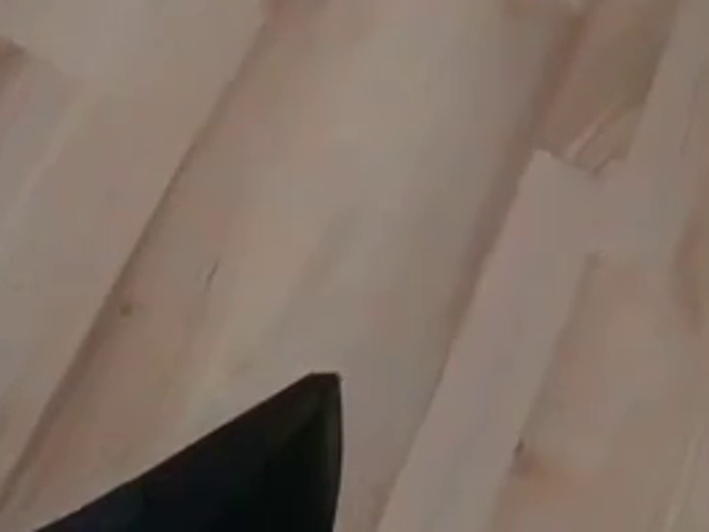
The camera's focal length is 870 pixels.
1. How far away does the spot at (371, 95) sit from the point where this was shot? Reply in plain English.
Approximately 400 mm.
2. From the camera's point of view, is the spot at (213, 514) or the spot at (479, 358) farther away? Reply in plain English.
The spot at (479, 358) is further.
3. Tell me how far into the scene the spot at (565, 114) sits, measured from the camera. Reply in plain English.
426 mm.
